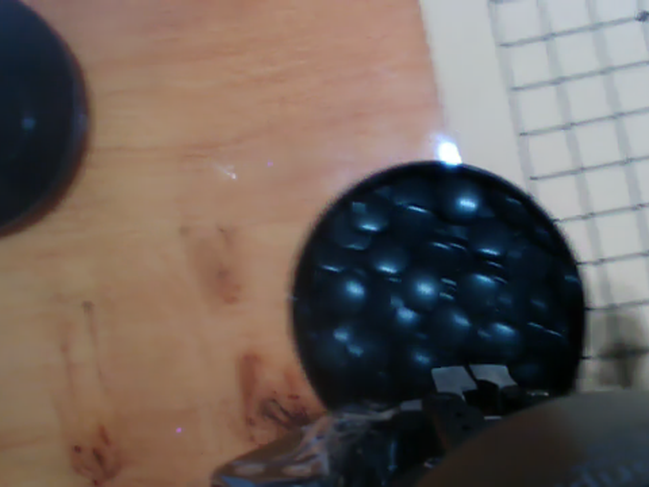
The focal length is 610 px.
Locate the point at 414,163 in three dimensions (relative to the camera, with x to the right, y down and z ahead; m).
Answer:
(0.040, -0.036, 0.270)

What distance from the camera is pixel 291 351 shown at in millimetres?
318

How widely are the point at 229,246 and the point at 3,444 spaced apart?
0.530 ft

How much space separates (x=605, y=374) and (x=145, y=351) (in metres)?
0.23

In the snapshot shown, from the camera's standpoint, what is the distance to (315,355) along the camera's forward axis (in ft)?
0.90

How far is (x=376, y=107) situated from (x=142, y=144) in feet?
0.41

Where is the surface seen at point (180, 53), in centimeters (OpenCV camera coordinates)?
(-7.6, -10.1, 33.2)

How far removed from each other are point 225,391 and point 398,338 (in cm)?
10.4

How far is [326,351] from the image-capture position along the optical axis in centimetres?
27.6

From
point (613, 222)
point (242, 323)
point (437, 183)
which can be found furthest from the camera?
point (242, 323)

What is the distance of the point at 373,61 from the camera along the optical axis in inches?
12.45

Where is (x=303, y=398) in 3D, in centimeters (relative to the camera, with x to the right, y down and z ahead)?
(-1.1, 8.0, 31.6)

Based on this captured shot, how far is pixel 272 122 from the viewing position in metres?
0.32

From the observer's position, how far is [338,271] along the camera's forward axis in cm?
27.8

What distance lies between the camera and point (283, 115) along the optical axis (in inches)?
12.70

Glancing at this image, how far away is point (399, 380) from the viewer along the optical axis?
0.27 m

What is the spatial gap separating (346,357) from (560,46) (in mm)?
186

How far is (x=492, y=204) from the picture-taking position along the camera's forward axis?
0.27m

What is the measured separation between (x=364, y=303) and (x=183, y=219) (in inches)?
4.47

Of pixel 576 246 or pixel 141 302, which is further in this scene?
pixel 141 302

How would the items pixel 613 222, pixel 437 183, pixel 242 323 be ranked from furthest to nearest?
pixel 242 323 → pixel 613 222 → pixel 437 183

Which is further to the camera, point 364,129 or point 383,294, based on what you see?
point 364,129

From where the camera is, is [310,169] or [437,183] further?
[310,169]
